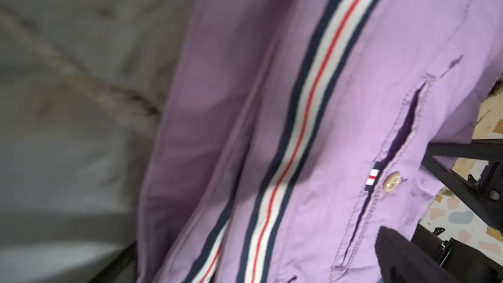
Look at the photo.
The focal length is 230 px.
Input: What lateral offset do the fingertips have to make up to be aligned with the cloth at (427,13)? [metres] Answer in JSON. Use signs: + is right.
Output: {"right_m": 0.066}
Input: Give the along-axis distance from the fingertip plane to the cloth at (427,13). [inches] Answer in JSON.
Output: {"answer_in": 1.5}
